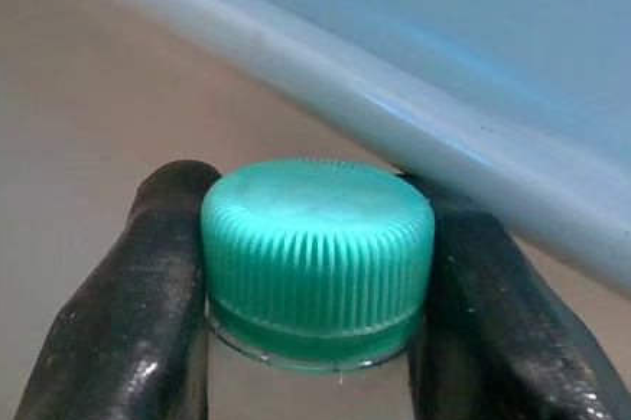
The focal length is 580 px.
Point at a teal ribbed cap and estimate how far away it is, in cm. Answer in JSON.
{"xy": [318, 247], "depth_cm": 6.4}
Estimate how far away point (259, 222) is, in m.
0.068
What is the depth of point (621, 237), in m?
0.072
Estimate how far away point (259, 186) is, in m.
0.078
